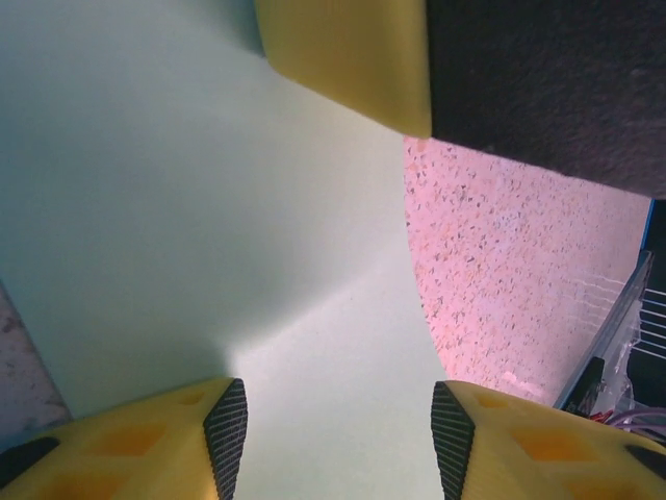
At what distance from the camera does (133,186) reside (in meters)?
0.069

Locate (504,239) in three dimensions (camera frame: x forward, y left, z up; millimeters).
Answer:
(183, -78, 5)

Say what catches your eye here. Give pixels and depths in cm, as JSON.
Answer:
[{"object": "sheet", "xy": [208, 209], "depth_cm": 7.9}]

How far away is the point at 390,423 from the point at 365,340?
0.046 metres

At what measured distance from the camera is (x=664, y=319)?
56.7cm

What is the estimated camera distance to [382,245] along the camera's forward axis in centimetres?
12.1

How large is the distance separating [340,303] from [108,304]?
61 millimetres

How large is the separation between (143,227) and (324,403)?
0.076 meters

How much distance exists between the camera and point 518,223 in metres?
0.192

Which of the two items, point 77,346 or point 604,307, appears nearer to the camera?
point 77,346

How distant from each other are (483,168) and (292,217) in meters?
0.092

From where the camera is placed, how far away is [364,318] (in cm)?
12.4

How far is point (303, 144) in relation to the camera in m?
0.091

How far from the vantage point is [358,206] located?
11.0 centimetres

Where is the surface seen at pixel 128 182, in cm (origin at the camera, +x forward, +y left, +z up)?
(6.8, 3.4, 1.1)

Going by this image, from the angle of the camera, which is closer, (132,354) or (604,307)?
(132,354)

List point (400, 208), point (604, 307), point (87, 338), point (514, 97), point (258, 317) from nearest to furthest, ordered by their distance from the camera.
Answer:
1. point (514, 97)
2. point (87, 338)
3. point (258, 317)
4. point (400, 208)
5. point (604, 307)

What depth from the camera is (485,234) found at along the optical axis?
0.555 feet
